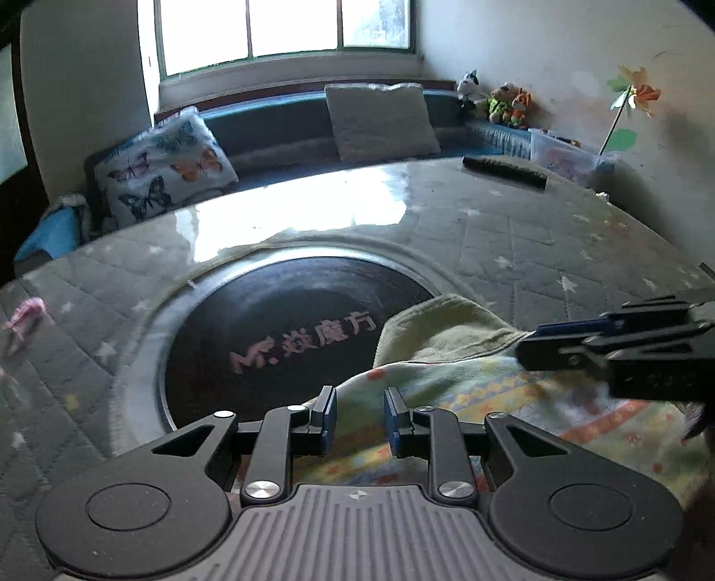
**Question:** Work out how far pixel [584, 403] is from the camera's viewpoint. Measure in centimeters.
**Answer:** 16.2 centimeters from the camera.

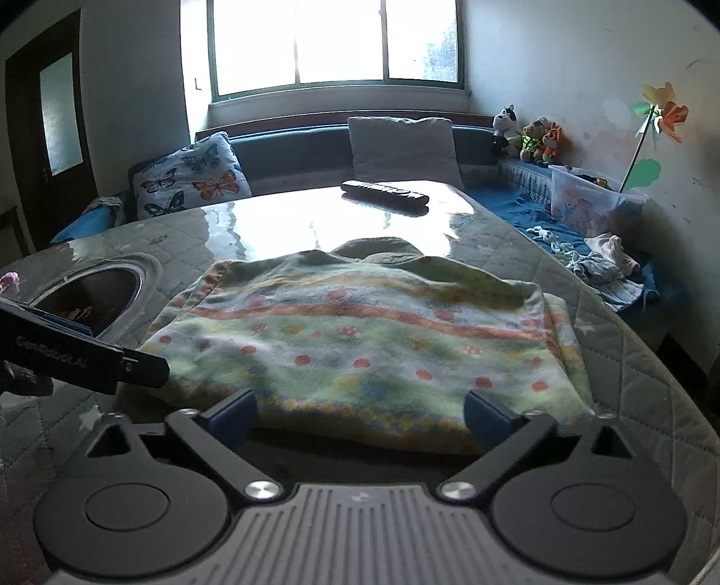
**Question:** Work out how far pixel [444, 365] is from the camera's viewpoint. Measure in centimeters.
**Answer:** 19.5 centimeters from the camera.

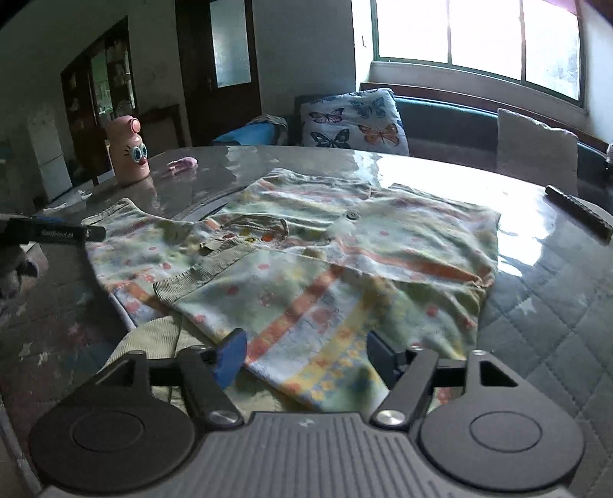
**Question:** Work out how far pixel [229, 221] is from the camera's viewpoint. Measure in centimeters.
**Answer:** 30.6 centimeters from the camera.

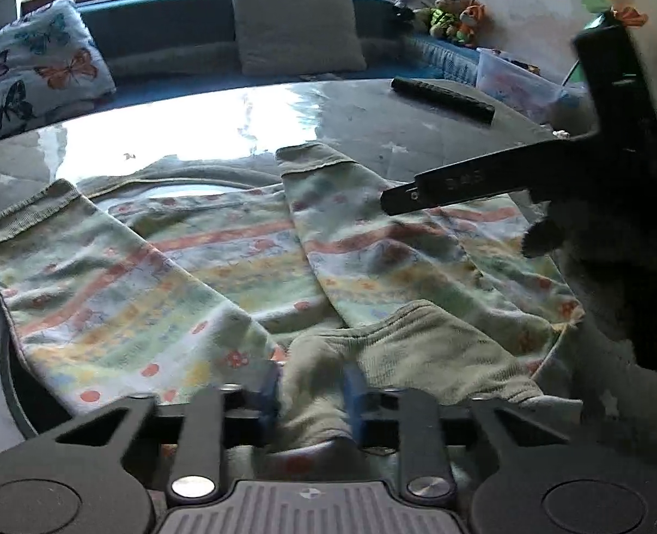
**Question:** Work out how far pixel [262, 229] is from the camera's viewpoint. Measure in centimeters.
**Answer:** 27.2 centimeters from the camera.

